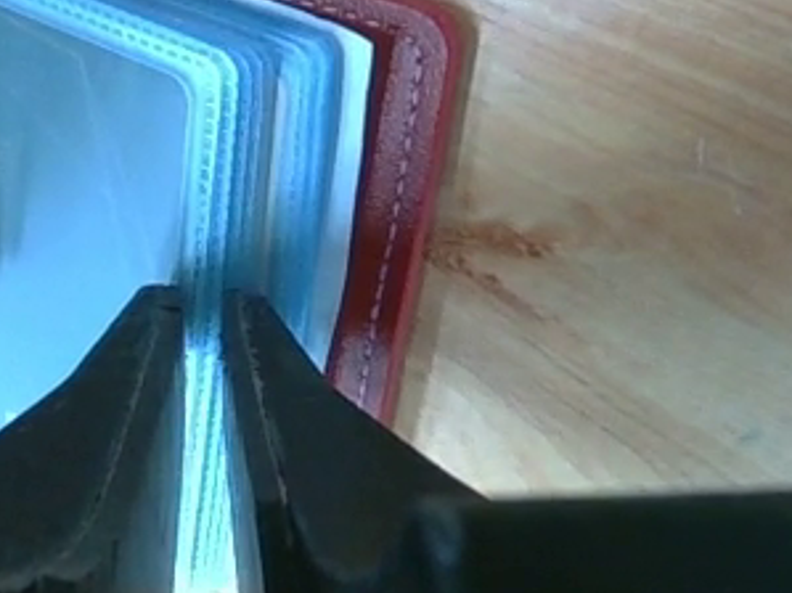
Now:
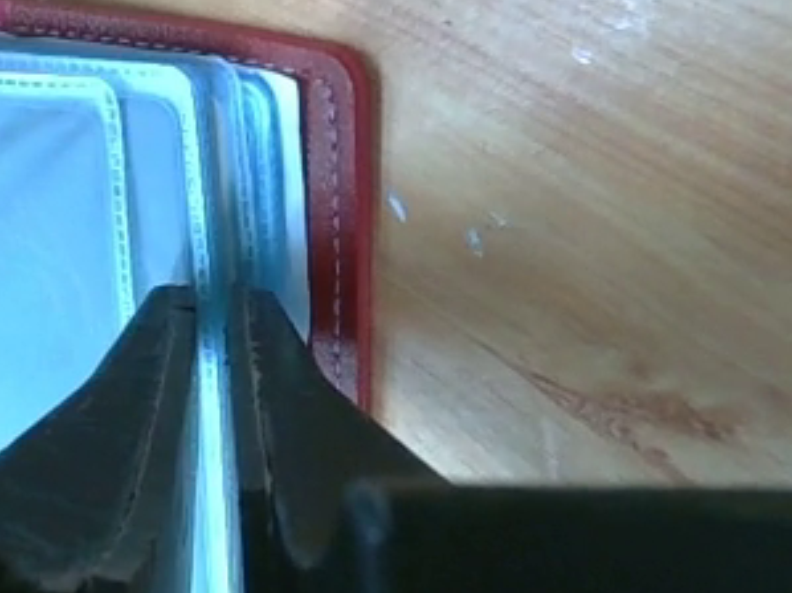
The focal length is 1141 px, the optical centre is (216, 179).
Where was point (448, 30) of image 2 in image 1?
out of view
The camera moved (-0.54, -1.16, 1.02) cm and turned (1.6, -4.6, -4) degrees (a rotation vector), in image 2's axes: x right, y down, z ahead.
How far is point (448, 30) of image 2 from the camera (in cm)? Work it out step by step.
In image 1: out of view, so can't triangulate
Depth ≈ 12.5 cm
